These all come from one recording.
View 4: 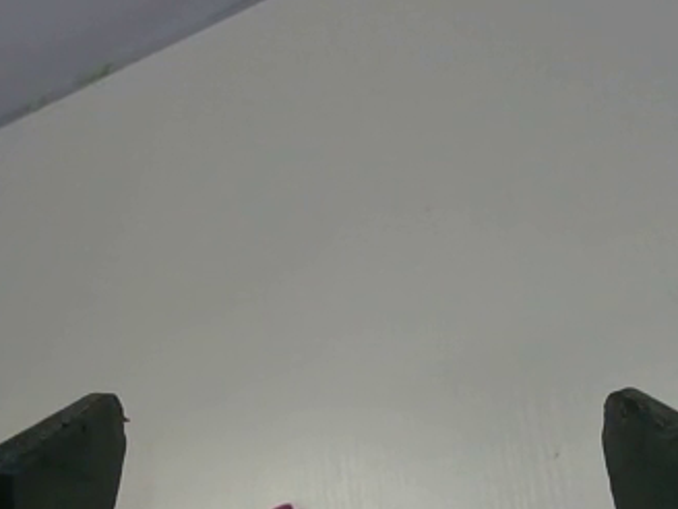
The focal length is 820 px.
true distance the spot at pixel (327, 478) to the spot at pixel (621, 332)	0.161 meters.
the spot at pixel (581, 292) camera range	0.390 meters.
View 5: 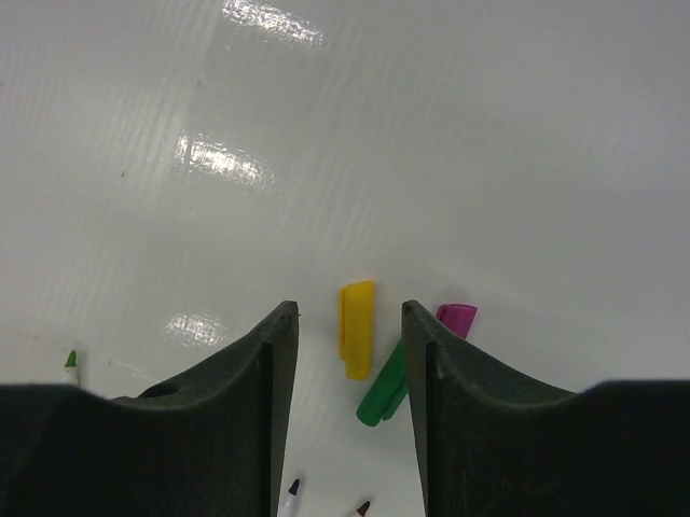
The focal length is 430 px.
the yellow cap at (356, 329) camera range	0.177 meters.
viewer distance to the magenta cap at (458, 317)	0.173 meters.
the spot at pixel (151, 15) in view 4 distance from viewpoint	0.693 meters.
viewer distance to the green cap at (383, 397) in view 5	0.180 meters.
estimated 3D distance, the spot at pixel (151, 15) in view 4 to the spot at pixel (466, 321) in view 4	0.425 meters.
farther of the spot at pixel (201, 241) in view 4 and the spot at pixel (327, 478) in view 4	The spot at pixel (201, 241) in view 4.
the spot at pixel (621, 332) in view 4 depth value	0.370 meters.
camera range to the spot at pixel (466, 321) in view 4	0.412 meters.
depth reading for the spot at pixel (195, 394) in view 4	0.473 meters.
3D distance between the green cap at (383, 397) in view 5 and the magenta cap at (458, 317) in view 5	0.047 meters.
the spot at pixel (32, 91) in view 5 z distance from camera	0.172 meters.
